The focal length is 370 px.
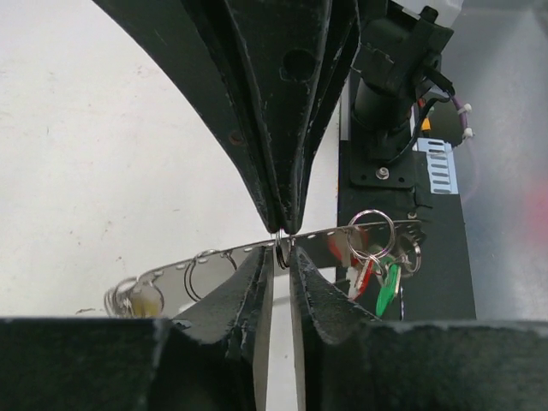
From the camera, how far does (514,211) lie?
38.3cm

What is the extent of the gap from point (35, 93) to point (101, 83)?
82 mm

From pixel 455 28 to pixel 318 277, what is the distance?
0.536m

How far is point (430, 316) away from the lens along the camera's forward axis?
33.2 cm

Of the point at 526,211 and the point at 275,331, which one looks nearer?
the point at 275,331

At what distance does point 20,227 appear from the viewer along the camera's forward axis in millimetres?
387

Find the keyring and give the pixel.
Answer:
(280, 253)

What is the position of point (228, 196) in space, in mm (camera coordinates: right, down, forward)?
(-48, -9, 394)

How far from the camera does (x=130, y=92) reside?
46.7 cm

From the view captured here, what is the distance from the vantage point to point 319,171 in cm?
40.9

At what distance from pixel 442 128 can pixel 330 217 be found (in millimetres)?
183

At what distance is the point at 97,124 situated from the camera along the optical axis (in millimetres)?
445

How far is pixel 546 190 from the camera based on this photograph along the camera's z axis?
1.290 ft

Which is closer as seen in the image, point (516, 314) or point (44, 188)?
point (516, 314)

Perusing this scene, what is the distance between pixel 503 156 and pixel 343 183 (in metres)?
0.189

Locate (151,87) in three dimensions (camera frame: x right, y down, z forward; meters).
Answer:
(-0.154, -0.147, 0.469)

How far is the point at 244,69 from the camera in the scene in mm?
90
